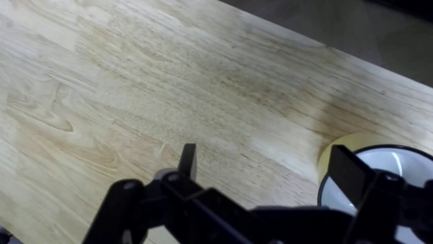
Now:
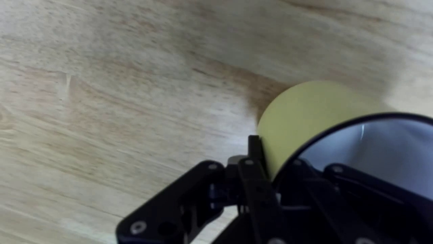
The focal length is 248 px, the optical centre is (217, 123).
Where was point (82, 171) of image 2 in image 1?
hidden
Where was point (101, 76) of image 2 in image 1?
[183, 147]
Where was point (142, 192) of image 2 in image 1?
hidden
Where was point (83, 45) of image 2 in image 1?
[178, 128]
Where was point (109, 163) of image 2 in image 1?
hidden
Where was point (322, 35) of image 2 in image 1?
[323, 149]
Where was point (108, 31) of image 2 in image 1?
[196, 123]
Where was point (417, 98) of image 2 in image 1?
hidden
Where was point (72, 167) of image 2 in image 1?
hidden
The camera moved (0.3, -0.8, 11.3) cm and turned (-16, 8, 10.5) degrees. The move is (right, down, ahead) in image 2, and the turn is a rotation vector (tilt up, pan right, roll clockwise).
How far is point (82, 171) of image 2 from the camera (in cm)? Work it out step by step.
In image 1: hidden, so can't triangulate
Depth by eye ≈ 25.1 cm
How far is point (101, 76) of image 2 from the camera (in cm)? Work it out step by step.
In image 1: (183, 147)
Lens distortion: small
Corrected for the turn = (183, 147) rotated by (16, -8, -10.5) degrees = (145, 87)
Disparity in x = 145 - 101 = 44 px
Pixels from centre = 145 - 217 = -72 px
Depth = (focal length * move right - pixels from centre * move ahead) / disparity = (248 * 0.3 - (-72) * 11.3) / 44 = (74.4 - (-813.6)) / 44 = 888 / 44 = 20.2 cm
